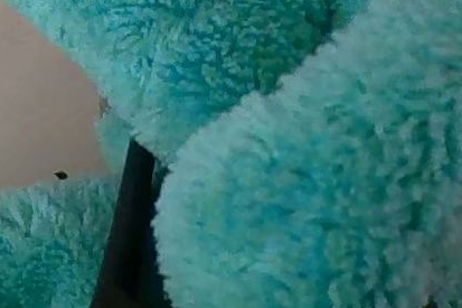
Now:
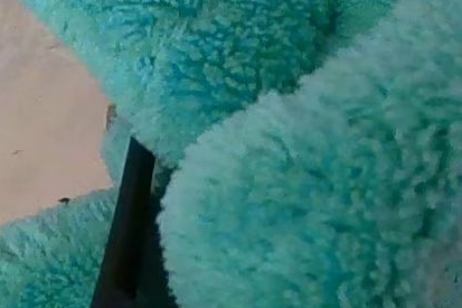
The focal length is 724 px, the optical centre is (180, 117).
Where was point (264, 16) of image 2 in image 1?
moved
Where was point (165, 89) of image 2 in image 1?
moved
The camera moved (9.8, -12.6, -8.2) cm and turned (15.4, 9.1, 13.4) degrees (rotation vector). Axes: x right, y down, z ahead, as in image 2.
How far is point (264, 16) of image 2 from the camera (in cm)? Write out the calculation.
Match in image 1: it moved, so can't triangulate
Depth by eye ≈ 9.3 cm
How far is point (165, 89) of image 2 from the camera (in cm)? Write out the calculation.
Match in image 1: it moved, so can't triangulate
Depth by eye ≈ 8.9 cm
